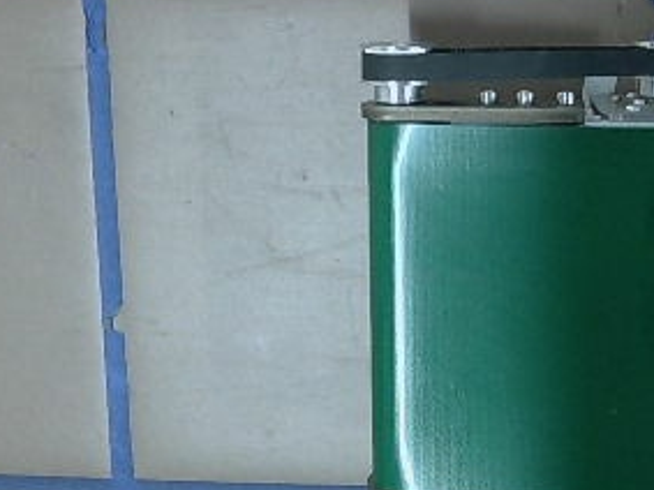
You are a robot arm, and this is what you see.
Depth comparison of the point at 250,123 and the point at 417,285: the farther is the point at 250,123.
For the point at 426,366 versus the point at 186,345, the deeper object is the point at 186,345.
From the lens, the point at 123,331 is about 20 inches away.
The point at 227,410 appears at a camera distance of 20 inches.
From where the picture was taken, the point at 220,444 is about 20 inches away.
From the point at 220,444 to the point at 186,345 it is 2 inches.
